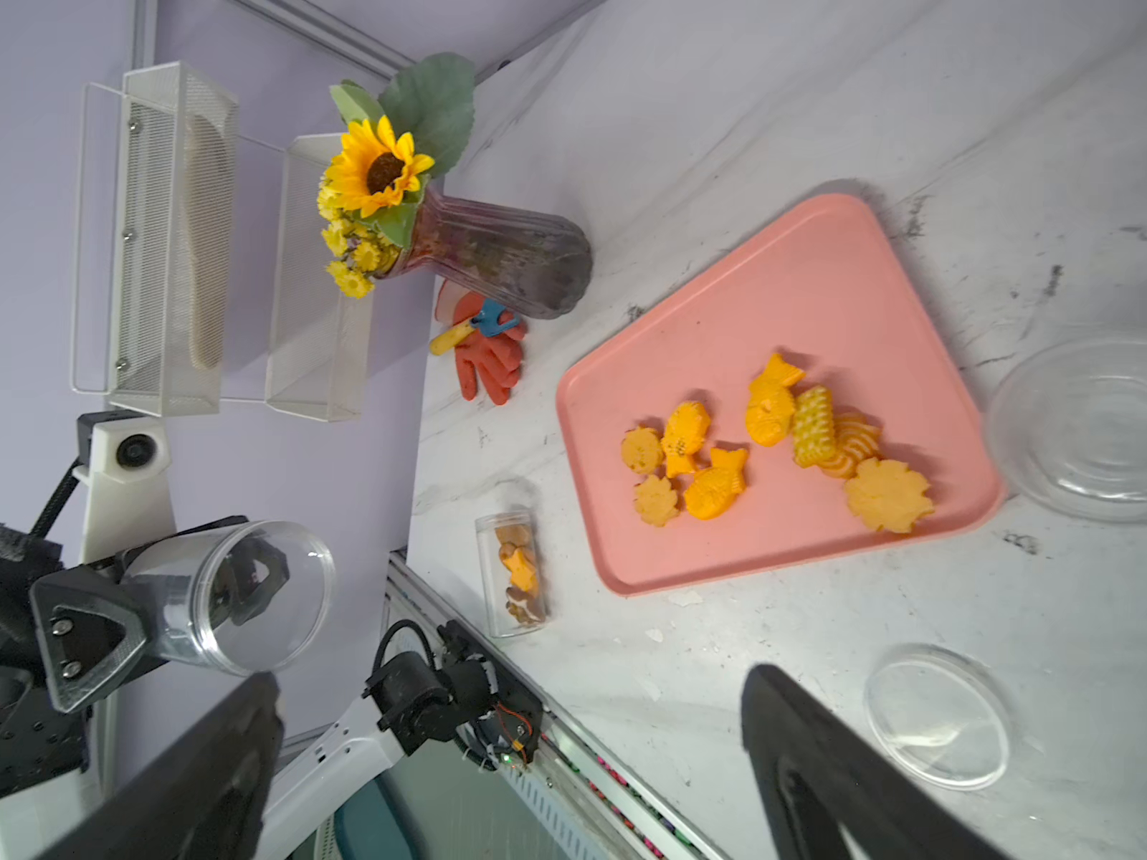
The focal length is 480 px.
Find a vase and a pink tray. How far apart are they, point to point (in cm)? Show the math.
Vase: pixel (518, 255), depth ~ 46.7 cm
Pink tray: pixel (810, 294), depth ~ 34.4 cm
Offset in the image plane ~ 21.5 cm
Depth offset = 46.7 - 34.4 = 12.3 cm
Distance = sqrt(offset in the image plane**2 + depth offset**2) = sqrt(21.5**2 + 12.3**2) = 24.8 cm
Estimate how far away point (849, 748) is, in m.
0.07
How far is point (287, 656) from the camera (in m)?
0.23
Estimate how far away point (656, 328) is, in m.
0.44
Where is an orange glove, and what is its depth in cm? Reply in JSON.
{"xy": [484, 356], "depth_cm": 63.0}
